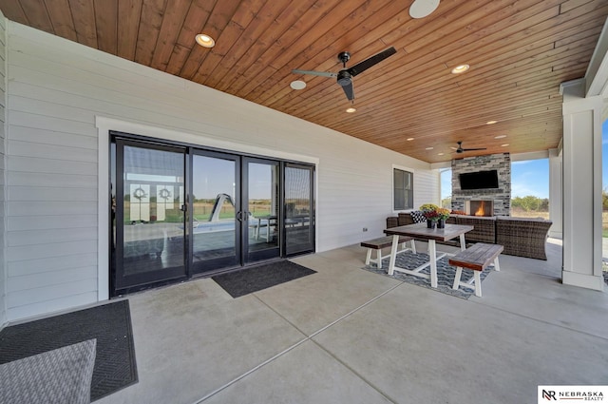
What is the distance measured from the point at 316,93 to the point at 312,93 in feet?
0.27

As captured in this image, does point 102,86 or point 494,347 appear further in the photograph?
point 102,86

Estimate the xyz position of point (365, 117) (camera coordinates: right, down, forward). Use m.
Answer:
(1.37, -1.89, 4.83)

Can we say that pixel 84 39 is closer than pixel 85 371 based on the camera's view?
No

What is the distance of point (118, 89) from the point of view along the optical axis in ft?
9.39

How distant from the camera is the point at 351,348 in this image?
1878mm

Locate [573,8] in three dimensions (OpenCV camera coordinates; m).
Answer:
(2.52, -1.81, 2.02)

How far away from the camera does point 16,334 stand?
210 cm

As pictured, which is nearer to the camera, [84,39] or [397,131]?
[84,39]

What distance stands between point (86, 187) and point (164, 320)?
1.90 meters

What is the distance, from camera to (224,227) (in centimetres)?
390

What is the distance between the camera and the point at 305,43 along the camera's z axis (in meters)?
2.55

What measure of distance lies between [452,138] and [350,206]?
3.72 metres

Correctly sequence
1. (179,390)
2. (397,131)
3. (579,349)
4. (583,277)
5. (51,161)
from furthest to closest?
(397,131)
(583,277)
(51,161)
(579,349)
(179,390)

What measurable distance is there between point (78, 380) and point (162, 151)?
2703mm

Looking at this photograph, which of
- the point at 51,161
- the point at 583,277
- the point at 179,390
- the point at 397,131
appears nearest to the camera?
the point at 179,390

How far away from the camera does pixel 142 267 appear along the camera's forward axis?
10.1ft

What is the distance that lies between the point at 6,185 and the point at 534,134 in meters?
10.3

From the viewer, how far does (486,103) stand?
13.3ft

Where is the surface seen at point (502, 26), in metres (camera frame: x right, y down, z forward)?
(2.09, -1.85, 2.27)

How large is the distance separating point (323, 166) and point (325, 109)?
1390 mm

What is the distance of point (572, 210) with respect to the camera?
10.5 feet

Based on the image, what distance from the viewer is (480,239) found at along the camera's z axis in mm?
5332
